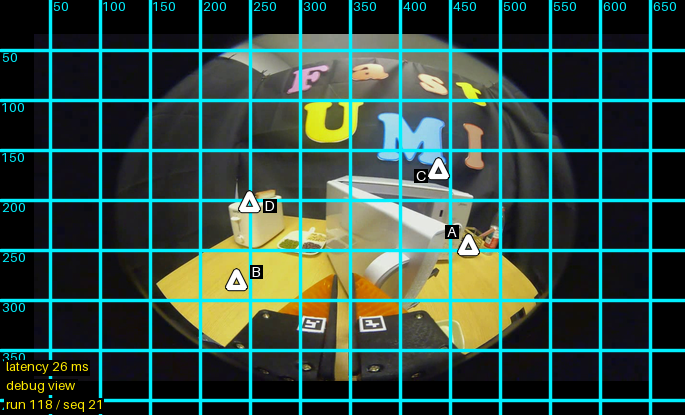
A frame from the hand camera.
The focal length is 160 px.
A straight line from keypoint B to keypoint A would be 0.731 metres long.
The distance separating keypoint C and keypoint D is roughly 0.817 metres.
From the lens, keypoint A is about 0.420 metres away.
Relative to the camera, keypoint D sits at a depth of 0.475 metres.
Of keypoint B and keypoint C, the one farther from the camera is keypoint C.
